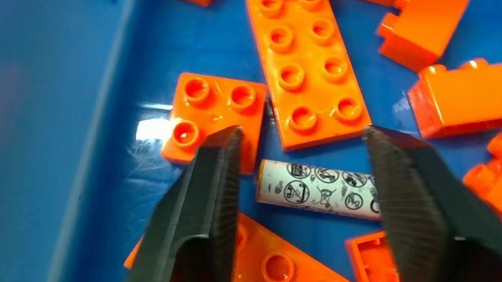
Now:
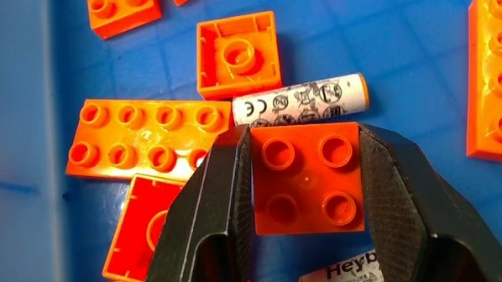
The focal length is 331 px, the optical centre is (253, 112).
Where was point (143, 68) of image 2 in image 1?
hidden
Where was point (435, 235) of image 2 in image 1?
on the gripper
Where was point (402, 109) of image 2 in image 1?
out of view
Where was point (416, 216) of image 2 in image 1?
on the gripper
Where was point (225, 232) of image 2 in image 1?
on the gripper
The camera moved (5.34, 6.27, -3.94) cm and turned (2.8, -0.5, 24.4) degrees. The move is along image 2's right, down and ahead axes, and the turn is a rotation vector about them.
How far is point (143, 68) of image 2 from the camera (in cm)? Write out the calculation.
In image 1: hidden, so can't triangulate
Estimated depth ≈ 15.0 cm
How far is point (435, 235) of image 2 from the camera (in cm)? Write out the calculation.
In image 1: it moves with the camera, so can't triangulate
Estimated depth ≈ 5.8 cm
